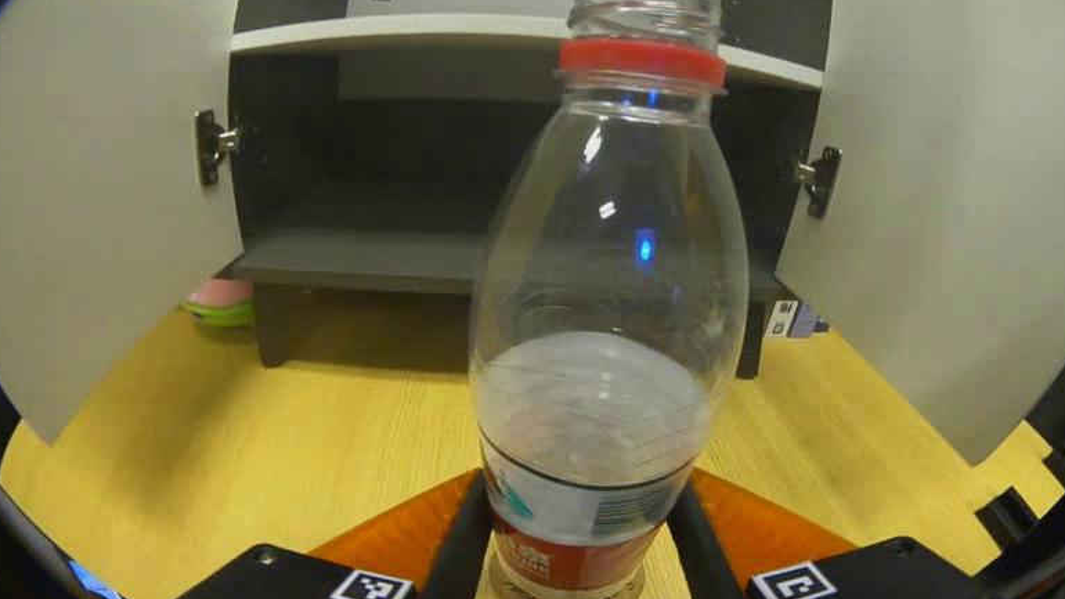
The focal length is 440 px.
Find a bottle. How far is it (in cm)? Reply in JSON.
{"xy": [610, 296], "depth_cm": 7.5}
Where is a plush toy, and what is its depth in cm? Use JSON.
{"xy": [217, 303], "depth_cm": 33.3}
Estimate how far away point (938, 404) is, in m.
0.169
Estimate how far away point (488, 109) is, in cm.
49.2
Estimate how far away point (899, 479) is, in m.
0.263
